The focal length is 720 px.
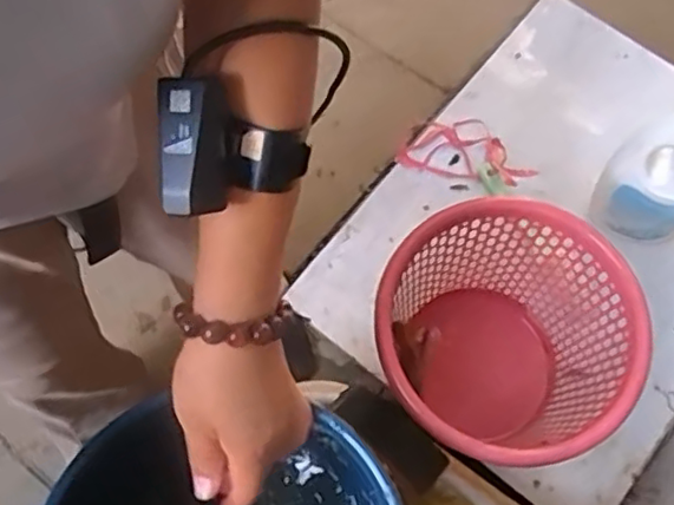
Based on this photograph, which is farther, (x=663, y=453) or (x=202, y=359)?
(x=663, y=453)

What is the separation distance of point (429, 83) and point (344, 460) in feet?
3.21

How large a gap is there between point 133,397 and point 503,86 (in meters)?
0.72

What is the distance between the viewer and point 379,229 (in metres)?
0.91

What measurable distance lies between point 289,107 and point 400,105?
42.27 inches

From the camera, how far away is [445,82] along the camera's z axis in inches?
56.62

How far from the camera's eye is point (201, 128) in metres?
0.36

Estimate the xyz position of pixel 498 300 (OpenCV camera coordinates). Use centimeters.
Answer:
(19.6, 5.8, 86.4)

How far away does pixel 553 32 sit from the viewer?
1.02 meters

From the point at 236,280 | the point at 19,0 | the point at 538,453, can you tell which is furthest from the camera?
the point at 538,453

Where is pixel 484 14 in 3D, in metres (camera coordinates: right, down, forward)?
(0.310, -0.500, 1.497)

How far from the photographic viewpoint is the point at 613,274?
661 mm

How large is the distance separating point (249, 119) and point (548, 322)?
0.54m

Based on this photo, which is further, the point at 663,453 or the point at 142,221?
the point at 663,453

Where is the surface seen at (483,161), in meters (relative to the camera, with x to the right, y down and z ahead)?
(0.191, -0.120, 0.931)

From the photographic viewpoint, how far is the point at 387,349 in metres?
0.63

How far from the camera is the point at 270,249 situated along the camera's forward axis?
42.9 centimetres

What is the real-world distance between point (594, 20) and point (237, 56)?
0.79 metres

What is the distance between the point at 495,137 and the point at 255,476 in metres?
0.62

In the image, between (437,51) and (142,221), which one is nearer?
(142,221)

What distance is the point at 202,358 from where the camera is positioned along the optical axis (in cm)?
43.1

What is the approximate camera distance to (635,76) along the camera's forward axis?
3.171 ft

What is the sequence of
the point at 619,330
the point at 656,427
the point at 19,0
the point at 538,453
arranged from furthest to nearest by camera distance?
1. the point at 656,427
2. the point at 619,330
3. the point at 538,453
4. the point at 19,0
